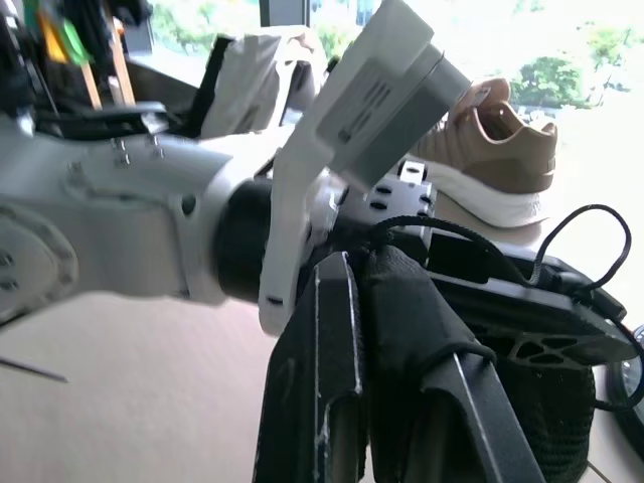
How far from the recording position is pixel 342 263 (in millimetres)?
82

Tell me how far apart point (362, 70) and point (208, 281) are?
89 millimetres

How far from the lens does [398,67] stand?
10.2 centimetres

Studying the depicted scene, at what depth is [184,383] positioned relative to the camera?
0.840 feet

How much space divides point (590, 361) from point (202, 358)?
224 millimetres

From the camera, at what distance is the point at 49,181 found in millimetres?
139

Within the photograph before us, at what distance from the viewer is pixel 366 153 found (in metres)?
0.115

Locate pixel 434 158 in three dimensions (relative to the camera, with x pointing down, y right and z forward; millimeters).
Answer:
(-95, 134, 451)

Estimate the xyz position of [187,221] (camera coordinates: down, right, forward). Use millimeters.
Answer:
(-7, -43, 135)

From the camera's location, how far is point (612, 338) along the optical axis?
0.369ft

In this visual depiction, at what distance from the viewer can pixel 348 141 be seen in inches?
4.42

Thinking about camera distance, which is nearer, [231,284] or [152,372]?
[231,284]

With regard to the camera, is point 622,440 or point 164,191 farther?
point 622,440

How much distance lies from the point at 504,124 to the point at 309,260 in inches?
14.36

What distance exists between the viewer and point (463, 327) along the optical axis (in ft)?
0.213

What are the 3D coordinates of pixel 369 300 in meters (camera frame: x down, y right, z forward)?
(0.010, 0.009, 0.070)

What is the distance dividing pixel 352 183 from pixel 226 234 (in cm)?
4.8

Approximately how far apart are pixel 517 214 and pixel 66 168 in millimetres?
368

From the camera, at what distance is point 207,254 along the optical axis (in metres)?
0.140

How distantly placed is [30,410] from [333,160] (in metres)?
0.251

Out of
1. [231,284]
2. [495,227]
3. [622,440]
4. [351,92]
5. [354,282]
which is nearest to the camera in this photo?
[354,282]

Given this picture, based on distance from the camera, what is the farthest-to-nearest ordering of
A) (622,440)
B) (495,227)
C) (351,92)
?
1. (495,227)
2. (622,440)
3. (351,92)

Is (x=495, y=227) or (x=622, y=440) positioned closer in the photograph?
(x=622, y=440)
